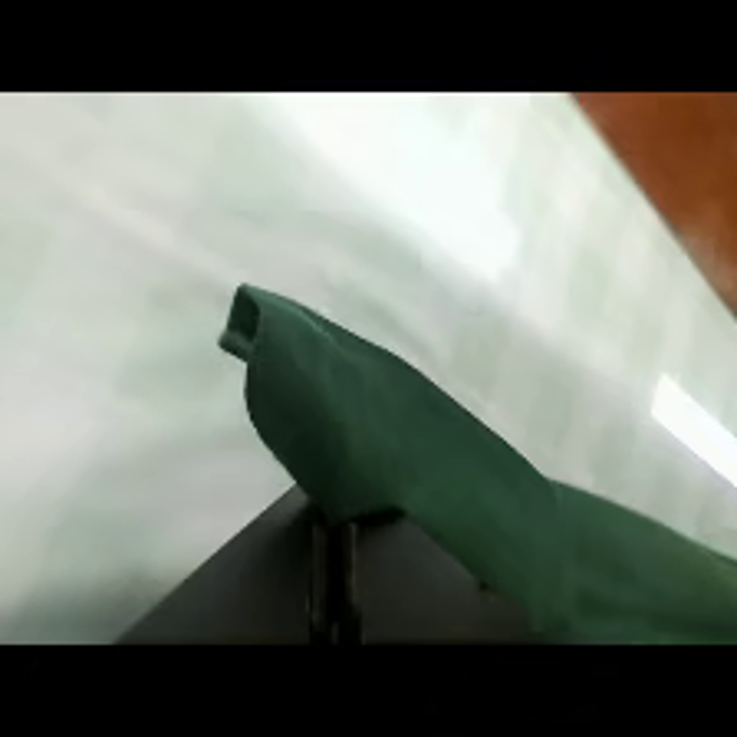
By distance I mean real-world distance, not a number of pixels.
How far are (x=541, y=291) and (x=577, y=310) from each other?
0.038m

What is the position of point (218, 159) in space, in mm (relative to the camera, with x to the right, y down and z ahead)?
(-47, -84, 300)

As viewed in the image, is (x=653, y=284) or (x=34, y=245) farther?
(x=653, y=284)

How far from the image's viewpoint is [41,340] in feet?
0.848

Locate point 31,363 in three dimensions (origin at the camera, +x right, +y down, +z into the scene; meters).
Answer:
(-0.101, -0.006, 0.257)

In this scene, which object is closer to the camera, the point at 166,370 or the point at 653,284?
the point at 166,370

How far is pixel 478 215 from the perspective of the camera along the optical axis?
40.3 centimetres

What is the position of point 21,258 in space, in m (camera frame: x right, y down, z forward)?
(-0.103, -0.039, 0.253)

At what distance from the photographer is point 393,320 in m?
0.367

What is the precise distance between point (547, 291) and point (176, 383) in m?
0.239

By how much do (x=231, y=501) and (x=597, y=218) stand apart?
295 mm

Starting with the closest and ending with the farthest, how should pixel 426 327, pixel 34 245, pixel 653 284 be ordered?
pixel 34 245 → pixel 426 327 → pixel 653 284

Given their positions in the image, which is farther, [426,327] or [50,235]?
[426,327]

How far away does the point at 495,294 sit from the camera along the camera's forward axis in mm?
415

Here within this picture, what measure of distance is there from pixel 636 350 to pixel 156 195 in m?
0.348

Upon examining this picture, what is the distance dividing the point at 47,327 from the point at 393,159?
17.8cm

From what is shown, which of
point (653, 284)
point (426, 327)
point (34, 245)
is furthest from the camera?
point (653, 284)

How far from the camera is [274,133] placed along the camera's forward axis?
0.318 meters

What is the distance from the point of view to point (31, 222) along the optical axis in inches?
10.04

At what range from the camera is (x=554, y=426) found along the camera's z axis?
45.6 cm

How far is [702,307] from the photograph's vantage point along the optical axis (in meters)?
0.575

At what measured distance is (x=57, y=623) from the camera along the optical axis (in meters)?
0.265
